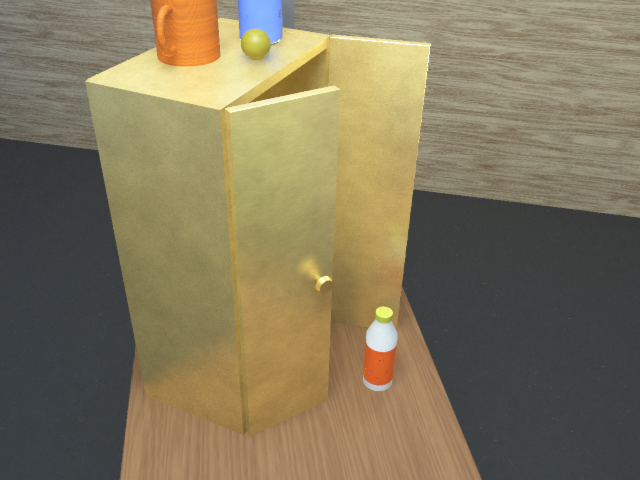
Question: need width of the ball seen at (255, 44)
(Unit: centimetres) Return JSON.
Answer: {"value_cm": 4.0}

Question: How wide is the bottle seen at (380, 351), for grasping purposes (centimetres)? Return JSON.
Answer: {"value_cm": 5.3}

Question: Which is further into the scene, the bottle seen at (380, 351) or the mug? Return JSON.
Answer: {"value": "bottle"}

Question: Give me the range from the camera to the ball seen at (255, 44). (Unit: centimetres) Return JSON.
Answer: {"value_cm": 89.6}

